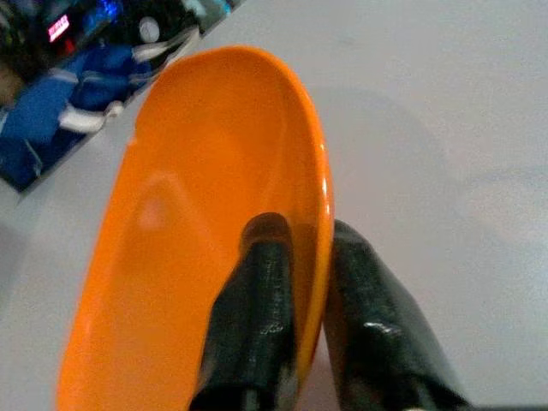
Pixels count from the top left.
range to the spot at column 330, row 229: 3in.
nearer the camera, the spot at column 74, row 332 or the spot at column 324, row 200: The spot at column 324, row 200.
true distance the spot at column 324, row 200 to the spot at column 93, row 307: 8in.
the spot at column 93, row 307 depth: 9in.
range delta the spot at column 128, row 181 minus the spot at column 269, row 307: 7in.
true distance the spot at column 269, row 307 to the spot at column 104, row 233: 8in.
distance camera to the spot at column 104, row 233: 9in.
